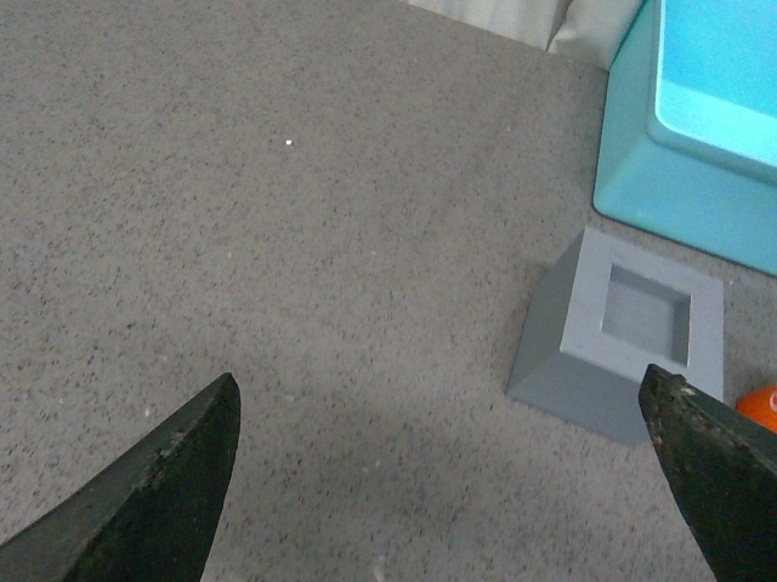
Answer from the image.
Query: In a selfie-style mirrored version of this photo, is the square-recess cube located at (x=616, y=308) on the left side?
Result: yes
Query: If this photo were mirrored left to right, would the part of the box located at (x=686, y=172) end up on the left half?
Result: yes
